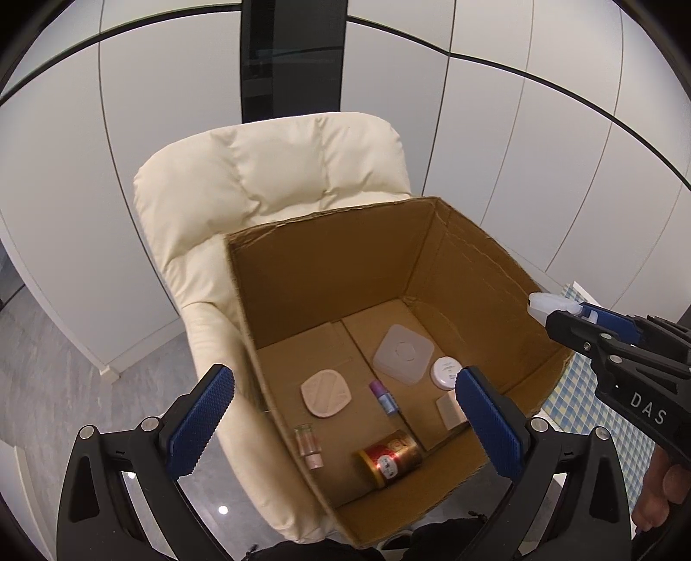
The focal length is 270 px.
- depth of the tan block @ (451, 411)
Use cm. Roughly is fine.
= 33
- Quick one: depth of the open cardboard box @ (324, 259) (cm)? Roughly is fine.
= 33
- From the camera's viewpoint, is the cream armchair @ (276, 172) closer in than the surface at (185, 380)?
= Yes
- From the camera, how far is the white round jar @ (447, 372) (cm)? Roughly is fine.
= 38
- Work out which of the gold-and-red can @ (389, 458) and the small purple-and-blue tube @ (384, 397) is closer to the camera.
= gold-and-red can
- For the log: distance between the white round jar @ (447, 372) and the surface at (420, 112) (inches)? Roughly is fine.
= 50
